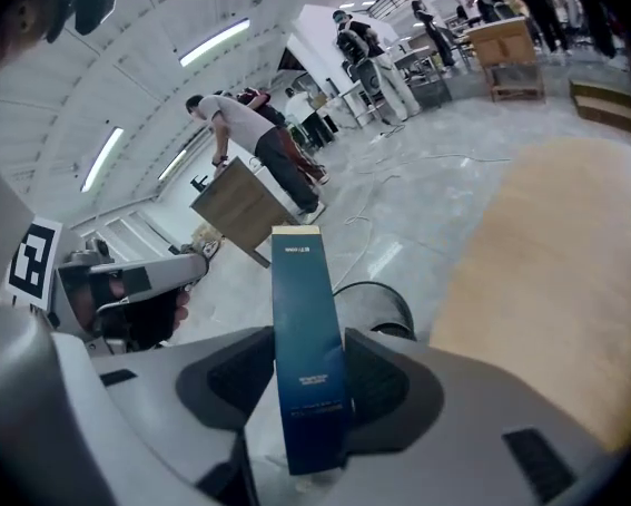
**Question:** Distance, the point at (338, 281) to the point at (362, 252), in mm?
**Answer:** 184 mm

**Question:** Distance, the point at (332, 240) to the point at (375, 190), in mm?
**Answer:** 475 mm

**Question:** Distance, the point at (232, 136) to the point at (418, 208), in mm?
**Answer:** 1307 mm

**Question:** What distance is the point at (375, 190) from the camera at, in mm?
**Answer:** 1089 mm

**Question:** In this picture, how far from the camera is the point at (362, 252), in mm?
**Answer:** 819 mm

